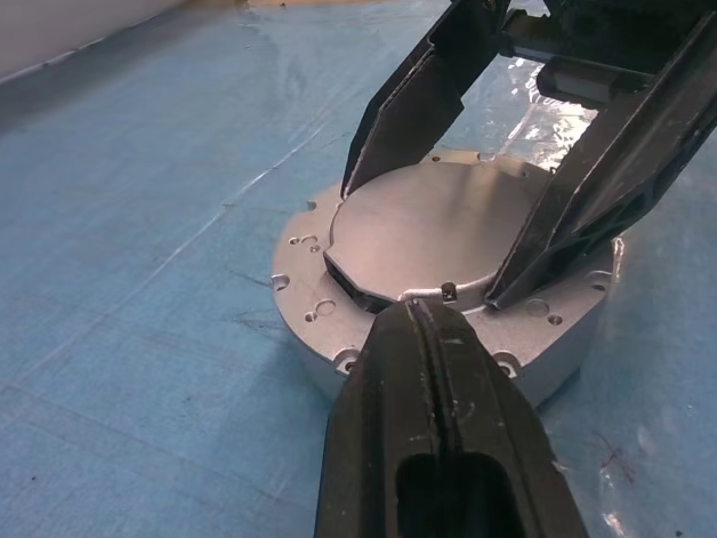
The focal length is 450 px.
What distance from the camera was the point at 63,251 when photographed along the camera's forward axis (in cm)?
22.5

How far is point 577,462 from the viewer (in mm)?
107

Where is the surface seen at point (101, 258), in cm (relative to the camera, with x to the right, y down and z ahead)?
(-12.3, -0.5, 21.4)

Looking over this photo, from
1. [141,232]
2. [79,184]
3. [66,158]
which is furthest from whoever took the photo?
[66,158]

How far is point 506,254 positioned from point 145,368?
0.413 ft

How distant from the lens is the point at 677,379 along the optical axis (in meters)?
0.12

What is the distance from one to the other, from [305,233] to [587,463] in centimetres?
9.8

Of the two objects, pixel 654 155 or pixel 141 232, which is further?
pixel 141 232

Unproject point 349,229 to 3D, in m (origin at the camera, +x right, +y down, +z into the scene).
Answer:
(-0.002, -0.011, 0.128)

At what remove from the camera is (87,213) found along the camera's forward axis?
0.822 feet

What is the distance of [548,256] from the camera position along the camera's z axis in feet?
0.32

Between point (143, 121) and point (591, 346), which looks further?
point (143, 121)

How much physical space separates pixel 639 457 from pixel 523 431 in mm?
66

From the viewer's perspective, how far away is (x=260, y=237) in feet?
0.66

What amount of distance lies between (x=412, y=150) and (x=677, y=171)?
74 mm

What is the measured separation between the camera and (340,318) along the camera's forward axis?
11.3 cm

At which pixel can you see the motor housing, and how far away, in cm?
(339,298), 11.7 cm

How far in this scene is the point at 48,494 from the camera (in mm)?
128
